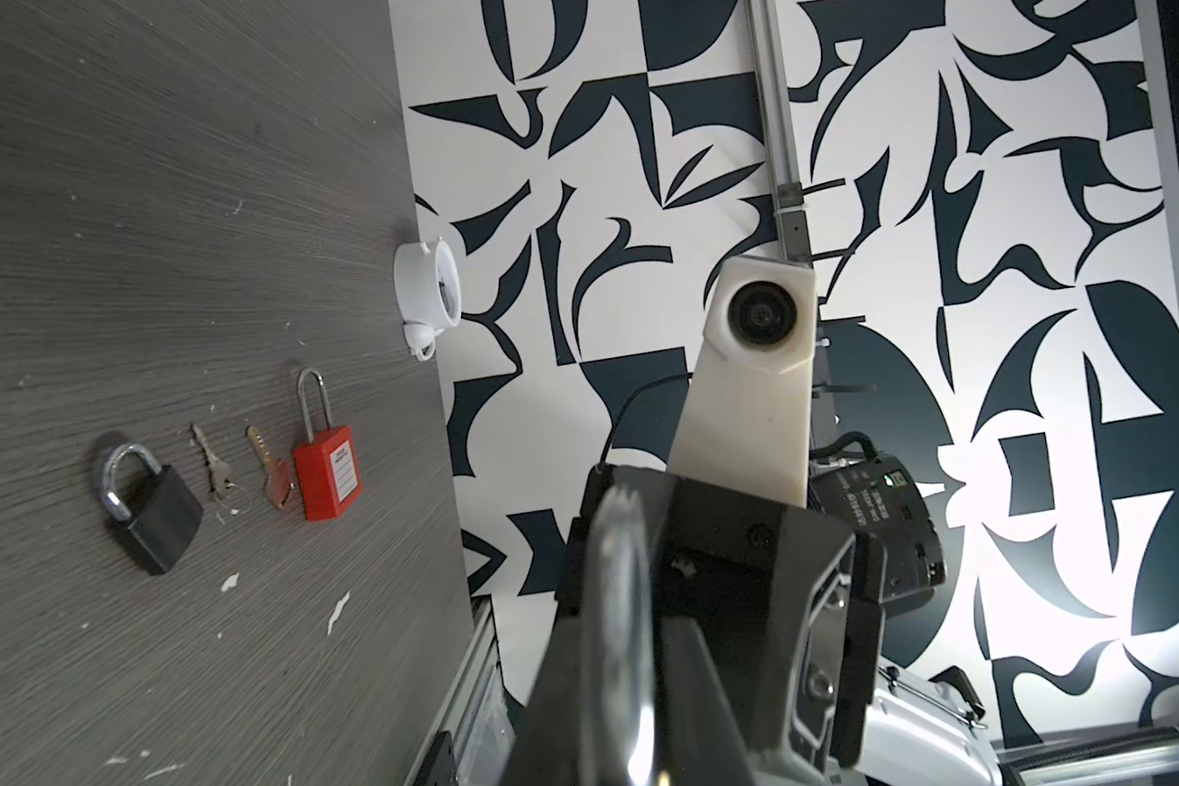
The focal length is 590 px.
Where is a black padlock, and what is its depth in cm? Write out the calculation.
Location: (157, 525)
Edge pixels: (107, 454), (183, 551)
Size in pixels = √((183 - 107)² + (551 - 454)²) = 123 px
True size ≈ 4.8 cm
Depth = focal length · true size / size in pixels = 590 · 4.8 / 123 = 23.0 cm
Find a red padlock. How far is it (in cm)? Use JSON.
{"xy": [326, 466], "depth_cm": 36.2}
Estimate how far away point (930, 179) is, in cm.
73.9
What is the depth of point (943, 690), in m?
0.427
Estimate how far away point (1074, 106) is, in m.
0.740
